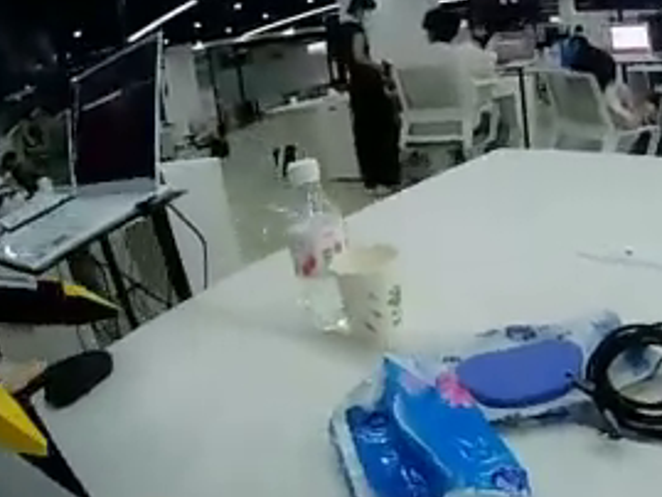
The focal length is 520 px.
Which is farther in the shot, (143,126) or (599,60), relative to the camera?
(599,60)

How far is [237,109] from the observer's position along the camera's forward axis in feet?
19.967

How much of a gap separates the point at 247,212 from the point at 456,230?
371.6 cm

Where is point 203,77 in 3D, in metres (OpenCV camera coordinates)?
(-1.700, -2.105, 6.176)

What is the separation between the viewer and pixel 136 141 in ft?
2.617

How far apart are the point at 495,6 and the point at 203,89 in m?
3.965

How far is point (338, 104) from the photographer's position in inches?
179.57

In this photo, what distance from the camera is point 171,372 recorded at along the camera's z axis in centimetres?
54.3

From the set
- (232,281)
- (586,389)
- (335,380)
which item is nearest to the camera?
(586,389)

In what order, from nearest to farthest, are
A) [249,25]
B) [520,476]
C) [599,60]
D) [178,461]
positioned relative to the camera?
[520,476] → [178,461] → [599,60] → [249,25]

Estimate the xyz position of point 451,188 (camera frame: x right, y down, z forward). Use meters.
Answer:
(0.234, -0.120, 1.002)

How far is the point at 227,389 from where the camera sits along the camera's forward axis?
19.20 inches

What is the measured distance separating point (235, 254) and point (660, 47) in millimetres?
2755

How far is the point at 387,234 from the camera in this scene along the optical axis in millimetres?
804

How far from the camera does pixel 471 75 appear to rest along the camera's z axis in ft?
9.616

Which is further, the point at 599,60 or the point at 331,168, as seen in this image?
the point at 331,168

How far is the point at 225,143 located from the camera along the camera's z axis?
19.878ft

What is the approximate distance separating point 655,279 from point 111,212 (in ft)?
2.436

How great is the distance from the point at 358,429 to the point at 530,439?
0.122 m

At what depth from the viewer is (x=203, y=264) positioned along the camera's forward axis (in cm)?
219.5

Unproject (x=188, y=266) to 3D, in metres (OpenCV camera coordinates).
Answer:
(-0.605, 0.067, 2.128)

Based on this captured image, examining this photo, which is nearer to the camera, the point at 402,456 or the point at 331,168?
the point at 402,456

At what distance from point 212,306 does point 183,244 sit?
1501mm
